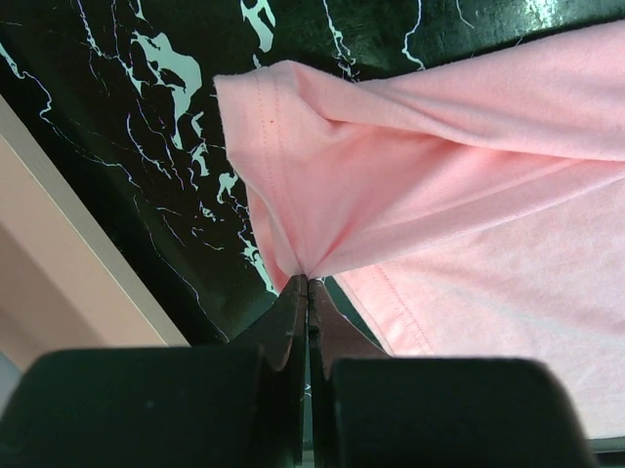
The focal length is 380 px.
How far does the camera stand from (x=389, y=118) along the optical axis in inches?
6.39

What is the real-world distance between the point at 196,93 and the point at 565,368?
257 millimetres

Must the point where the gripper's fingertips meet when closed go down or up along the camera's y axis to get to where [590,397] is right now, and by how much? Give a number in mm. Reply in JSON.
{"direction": "down", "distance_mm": 77}

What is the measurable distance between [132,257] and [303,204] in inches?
5.91

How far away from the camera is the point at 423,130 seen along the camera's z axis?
0.16 meters

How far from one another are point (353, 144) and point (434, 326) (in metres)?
0.12

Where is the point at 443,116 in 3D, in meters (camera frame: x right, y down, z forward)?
(0.055, -0.051, 0.160)

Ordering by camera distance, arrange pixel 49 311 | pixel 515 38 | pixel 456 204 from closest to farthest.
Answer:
pixel 515 38 < pixel 456 204 < pixel 49 311

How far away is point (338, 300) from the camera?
237 mm

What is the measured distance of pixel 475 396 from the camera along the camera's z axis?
3.1 centimetres

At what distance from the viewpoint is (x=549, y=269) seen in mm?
192

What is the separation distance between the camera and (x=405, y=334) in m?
0.23

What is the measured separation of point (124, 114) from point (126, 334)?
0.15 meters

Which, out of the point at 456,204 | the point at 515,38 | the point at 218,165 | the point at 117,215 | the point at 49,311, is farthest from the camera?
the point at 49,311

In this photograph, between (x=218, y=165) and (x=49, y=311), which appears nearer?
(x=218, y=165)

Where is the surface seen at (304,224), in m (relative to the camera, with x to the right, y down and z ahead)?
(-0.005, -0.006, 0.180)

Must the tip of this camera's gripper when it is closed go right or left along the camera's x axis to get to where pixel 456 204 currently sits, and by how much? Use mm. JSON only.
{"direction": "right", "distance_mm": 68}

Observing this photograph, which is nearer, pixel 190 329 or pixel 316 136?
pixel 316 136

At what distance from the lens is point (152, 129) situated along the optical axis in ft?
0.68

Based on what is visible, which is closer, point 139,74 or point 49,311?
point 139,74

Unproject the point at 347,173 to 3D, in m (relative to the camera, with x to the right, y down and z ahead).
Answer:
(0.015, -0.030, 0.177)

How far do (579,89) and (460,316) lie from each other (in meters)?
0.13

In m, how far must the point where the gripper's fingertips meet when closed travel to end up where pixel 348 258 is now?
0.04

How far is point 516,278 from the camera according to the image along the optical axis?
0.20 metres

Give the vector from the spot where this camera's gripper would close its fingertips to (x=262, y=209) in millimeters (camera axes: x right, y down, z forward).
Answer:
(-25, -34, 47)

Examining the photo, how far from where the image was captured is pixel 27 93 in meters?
0.22

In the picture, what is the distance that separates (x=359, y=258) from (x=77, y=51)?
18.1 centimetres
